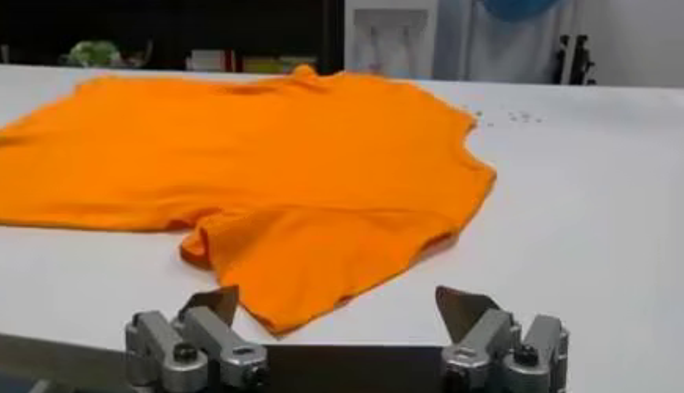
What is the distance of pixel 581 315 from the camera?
12.23 inches

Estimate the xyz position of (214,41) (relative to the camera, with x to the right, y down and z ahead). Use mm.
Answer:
(-543, -658, 2135)

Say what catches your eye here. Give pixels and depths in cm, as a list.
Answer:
- sleeve (279, 252): 35.4 cm

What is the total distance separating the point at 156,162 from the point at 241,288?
0.744 ft

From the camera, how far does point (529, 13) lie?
162.0cm

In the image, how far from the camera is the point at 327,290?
323 mm

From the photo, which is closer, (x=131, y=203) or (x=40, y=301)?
(x=40, y=301)

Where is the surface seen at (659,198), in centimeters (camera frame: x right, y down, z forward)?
(26.5, 0.1, 44.4)

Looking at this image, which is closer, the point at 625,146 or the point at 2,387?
the point at 625,146

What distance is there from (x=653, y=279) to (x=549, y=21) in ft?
6.070

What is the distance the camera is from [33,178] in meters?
0.461

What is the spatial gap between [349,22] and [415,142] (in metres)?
1.249

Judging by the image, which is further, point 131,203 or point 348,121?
point 348,121

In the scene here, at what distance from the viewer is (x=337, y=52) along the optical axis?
2.034 m

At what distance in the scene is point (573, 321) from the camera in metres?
0.306

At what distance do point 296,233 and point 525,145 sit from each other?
0.299 meters

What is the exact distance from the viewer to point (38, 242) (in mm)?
368

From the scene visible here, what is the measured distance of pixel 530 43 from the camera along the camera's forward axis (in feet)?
6.546
